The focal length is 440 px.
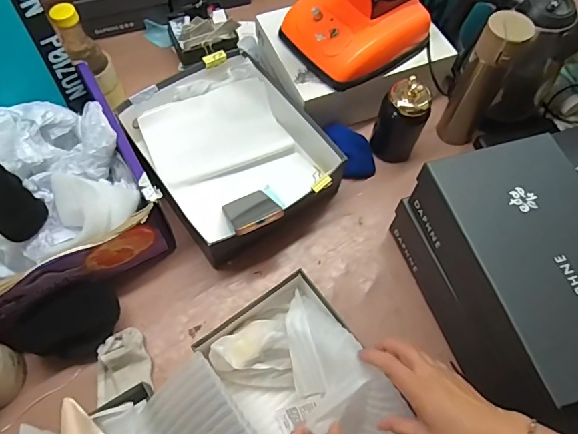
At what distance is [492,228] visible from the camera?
20.67 inches

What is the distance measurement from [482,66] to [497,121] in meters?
0.188

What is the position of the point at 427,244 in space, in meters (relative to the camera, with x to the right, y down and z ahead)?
(0.192, 0.037, 0.621)

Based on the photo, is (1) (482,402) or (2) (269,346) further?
(2) (269,346)

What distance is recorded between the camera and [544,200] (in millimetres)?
542

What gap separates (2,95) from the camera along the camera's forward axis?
634 mm

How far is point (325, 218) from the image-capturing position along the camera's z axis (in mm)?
745

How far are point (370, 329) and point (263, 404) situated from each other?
0.615 feet

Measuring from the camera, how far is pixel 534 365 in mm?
456

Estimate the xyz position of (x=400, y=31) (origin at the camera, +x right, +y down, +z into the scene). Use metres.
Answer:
(0.178, -0.299, 0.709)

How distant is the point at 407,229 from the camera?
67.0cm

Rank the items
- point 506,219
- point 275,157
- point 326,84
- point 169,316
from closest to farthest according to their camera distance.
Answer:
point 506,219 < point 169,316 < point 326,84 < point 275,157

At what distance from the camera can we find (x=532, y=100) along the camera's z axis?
800 millimetres

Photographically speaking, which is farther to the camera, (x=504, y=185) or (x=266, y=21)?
(x=266, y=21)

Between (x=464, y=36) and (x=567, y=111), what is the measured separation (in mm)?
238

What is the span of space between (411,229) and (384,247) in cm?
7.8

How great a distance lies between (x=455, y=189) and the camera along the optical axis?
1.779 feet

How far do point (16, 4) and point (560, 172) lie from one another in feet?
2.426

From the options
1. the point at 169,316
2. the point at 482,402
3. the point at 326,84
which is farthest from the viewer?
the point at 326,84

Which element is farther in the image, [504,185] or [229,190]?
[229,190]

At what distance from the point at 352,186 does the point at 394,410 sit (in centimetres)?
37.5

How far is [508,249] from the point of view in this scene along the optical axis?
20.33 inches

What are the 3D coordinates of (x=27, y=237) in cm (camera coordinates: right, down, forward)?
(-33.9, 2.6, 56.2)
